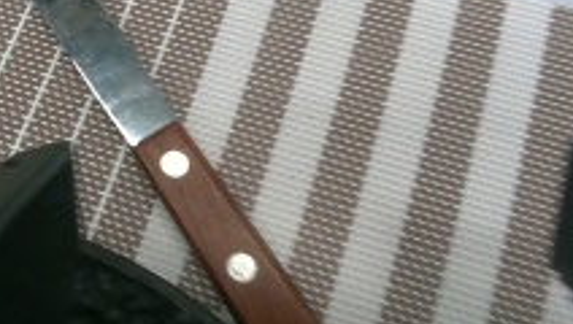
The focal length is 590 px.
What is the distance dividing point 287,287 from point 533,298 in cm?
5.5

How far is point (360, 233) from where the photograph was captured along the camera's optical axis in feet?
0.447

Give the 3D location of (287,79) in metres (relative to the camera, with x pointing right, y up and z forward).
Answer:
(0.000, 0.020, 0.145)

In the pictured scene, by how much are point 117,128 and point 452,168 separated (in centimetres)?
7.9

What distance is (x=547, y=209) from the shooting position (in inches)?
5.42

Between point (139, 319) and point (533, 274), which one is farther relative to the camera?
point (533, 274)

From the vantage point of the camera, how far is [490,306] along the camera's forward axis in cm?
13.3

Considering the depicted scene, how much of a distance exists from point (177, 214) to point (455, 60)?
0.253 ft

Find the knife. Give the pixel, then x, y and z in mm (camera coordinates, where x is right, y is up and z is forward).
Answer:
(163, 168), at (-28, -1, 131)

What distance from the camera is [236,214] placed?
5.11 inches

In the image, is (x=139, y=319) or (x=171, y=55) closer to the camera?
(x=139, y=319)

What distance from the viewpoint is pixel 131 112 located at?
5.40 inches

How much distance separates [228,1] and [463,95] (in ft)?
0.209

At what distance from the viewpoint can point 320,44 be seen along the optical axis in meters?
0.147

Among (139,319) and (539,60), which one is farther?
(539,60)

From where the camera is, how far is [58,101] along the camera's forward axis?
0.144m

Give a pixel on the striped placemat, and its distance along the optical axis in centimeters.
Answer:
[447, 98], 14.4 centimeters

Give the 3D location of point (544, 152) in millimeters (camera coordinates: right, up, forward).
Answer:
(61, 2, 141)

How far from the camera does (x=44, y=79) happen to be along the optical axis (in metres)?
0.145
